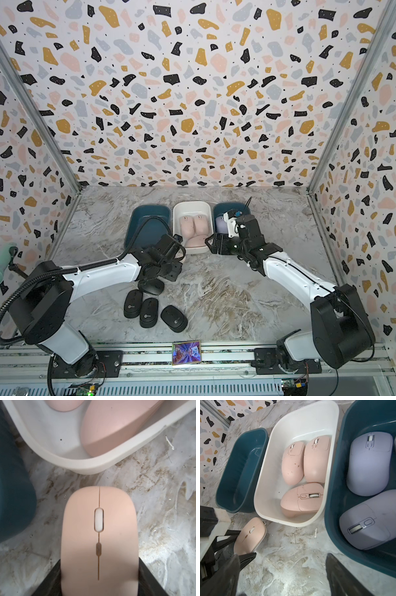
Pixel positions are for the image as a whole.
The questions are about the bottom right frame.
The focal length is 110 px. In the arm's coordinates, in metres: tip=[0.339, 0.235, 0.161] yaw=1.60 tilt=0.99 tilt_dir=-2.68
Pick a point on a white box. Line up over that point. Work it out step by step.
White box: pixel (262, 494)
Spot straight below the gripper: (324, 553)
Error right in the picture: about -0.117 m
Error up in the picture: about 0.117 m
Picture right, in the arm's axes = (cos(yaw), sin(yaw)) = (cos(1.60), sin(1.60)) = (-0.029, 1.000)
Picture up, in the arm's axes = (-sin(yaw), cos(yaw)) = (-1.000, -0.029)
Move = error right * picture right + error up * picture up = -0.117 * (-0.029, 1.000) + 0.117 * (-1.000, -0.029) = (-0.114, -0.120) m
Target = tip + move = (0.339, 0.235) + (-0.114, -0.120) = (0.225, 0.115) m
Length of the move = sqrt((-0.114)^2 + (-0.120)^2) = 0.166 m
Already lined up (within 0.02 m)? 0.166 >= 0.02, so no
